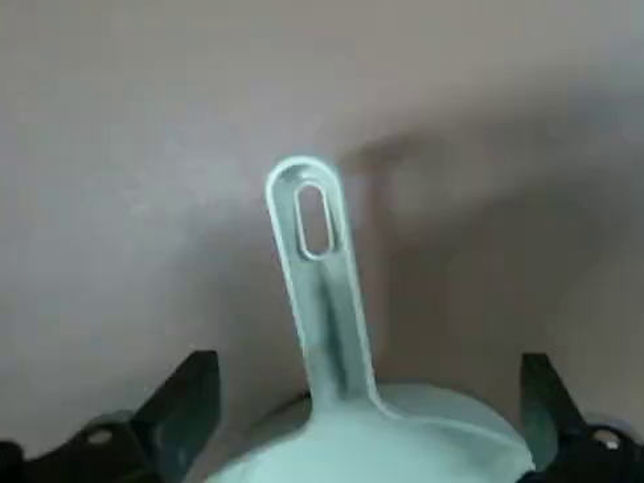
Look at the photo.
depth from camera for the handle
Tell me briefly. Approximately 22.7 cm.
So if I just push forward from here, do I pass within 1.1 cm of the handle? Yes or no? no
